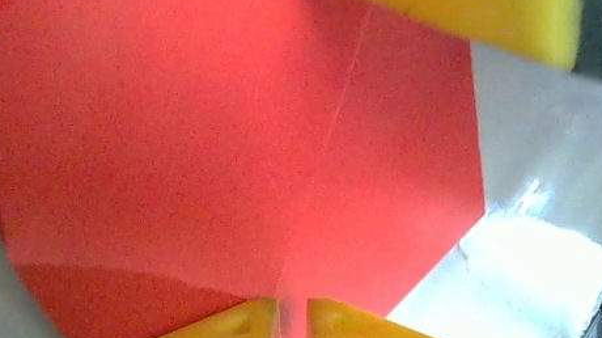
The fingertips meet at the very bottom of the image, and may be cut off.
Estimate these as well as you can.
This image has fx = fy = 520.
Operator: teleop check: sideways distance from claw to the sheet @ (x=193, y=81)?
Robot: left: 0.014 m
